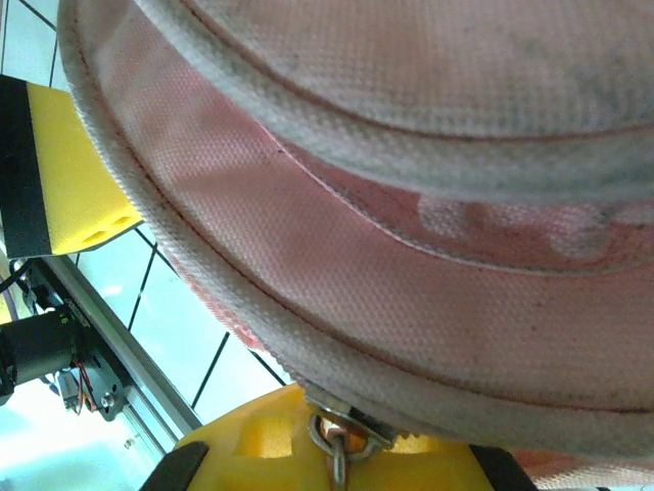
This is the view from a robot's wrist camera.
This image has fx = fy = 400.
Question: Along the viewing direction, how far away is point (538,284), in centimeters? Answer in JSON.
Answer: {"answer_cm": 6.8}

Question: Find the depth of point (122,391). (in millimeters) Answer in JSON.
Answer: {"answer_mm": 393}

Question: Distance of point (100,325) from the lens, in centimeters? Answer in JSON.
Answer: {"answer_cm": 40.8}

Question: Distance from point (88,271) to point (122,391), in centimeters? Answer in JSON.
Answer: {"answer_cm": 12.4}

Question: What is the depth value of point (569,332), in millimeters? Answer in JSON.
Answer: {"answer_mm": 64}

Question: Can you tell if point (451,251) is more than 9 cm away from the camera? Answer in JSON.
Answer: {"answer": false}

